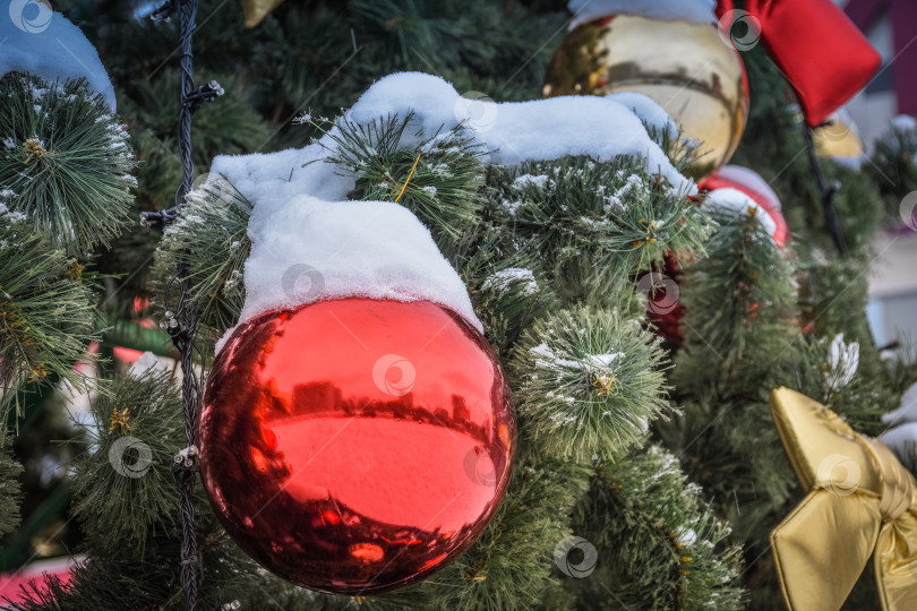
Longest side of the gold ornament ball at [660, 76] — how long? Give it in m. 0.180 m
Depth check: which is nearer the camera, the gold ornament ball at [660, 76] or the snow cap on red ball at [344, 257]? the snow cap on red ball
